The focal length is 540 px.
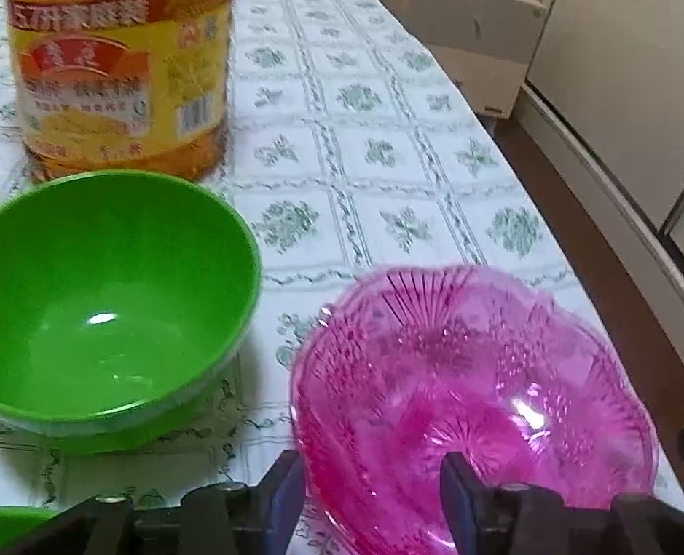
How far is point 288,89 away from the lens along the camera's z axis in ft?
1.711

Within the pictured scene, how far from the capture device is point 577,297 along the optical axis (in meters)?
0.357

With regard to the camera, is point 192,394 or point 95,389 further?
point 95,389

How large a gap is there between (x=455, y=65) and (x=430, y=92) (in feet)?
3.361

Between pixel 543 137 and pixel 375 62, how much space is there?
4.086 ft

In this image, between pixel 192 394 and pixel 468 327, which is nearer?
pixel 192 394

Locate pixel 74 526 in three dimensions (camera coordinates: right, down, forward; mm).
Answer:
(-48, 43, 81)

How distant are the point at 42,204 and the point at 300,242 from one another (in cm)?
16.7

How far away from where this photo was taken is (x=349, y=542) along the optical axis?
18.1 cm

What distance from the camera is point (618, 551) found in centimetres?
7.4

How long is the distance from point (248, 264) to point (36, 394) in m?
0.124

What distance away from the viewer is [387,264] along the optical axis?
0.355 meters

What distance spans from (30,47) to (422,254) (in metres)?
0.303

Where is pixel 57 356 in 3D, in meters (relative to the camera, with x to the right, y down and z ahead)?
(-0.146, 0.037, 0.249)

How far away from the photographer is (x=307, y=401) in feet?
0.709

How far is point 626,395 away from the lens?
24.8 centimetres

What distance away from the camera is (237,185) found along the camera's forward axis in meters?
0.400

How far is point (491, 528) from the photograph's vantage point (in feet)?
0.295

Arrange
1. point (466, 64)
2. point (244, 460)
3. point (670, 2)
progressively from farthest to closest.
point (466, 64)
point (670, 2)
point (244, 460)

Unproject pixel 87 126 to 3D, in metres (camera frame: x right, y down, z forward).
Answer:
(-0.169, -0.103, 0.324)

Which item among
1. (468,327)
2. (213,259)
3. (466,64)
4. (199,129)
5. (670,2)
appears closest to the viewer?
(213,259)

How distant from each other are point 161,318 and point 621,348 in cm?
108.2

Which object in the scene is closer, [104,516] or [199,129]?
[104,516]
